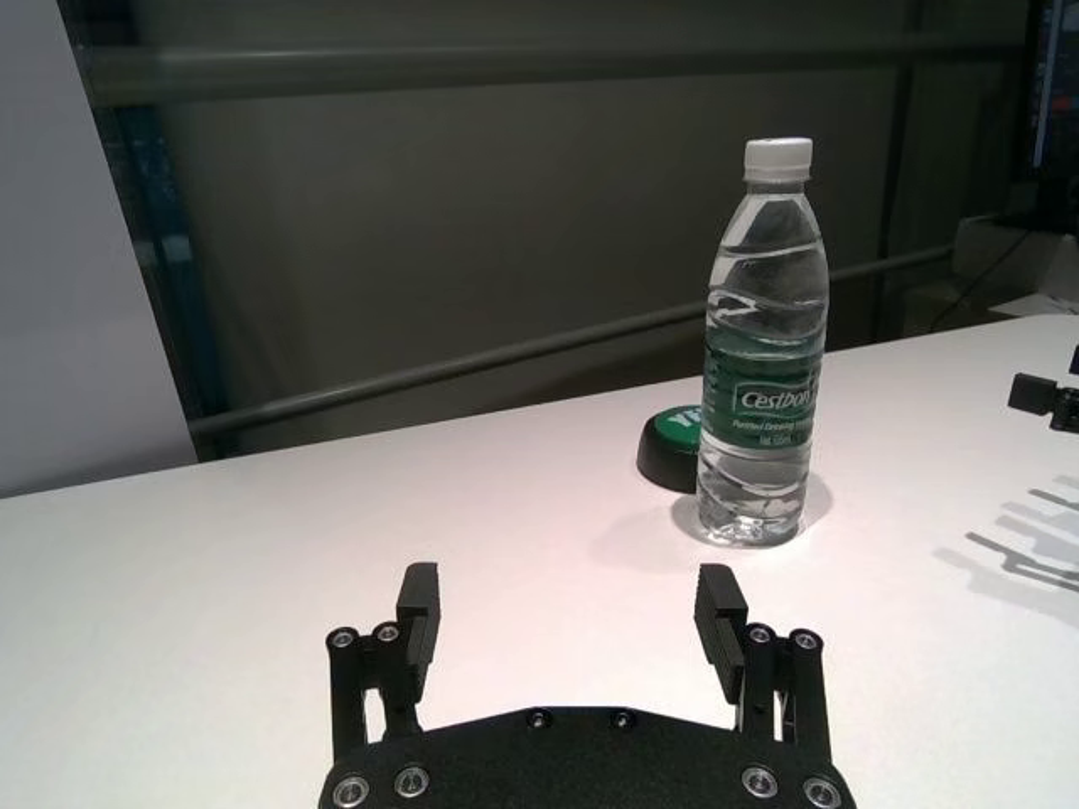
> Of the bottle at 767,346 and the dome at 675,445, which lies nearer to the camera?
The bottle.
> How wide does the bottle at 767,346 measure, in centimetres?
6.4 centimetres.
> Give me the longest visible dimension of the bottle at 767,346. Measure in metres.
0.236 metres.
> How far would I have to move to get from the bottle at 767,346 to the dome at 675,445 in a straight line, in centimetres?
13.0 centimetres.
